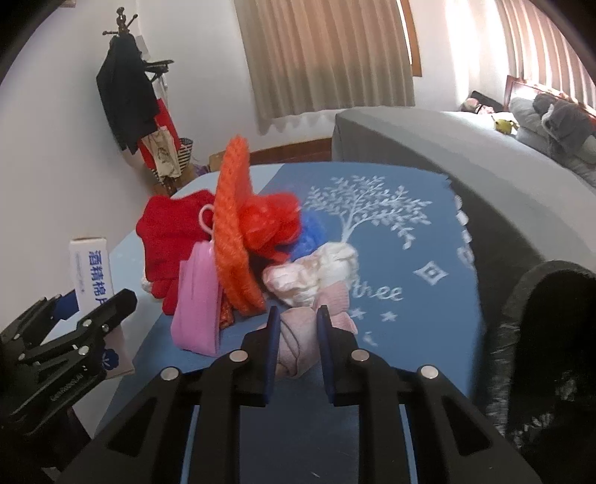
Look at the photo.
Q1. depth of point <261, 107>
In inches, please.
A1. 66 in

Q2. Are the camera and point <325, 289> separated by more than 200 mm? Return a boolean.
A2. false

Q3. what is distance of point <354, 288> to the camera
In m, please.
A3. 0.20 m

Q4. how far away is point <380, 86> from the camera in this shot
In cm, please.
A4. 162 cm

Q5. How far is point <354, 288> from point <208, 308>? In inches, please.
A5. 5 in

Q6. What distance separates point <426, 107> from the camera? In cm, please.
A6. 181 cm

